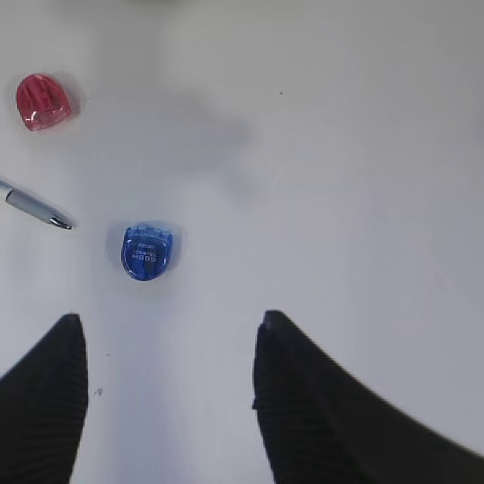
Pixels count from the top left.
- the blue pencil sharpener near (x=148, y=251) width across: 4 cm.
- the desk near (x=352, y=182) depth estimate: 38 cm.
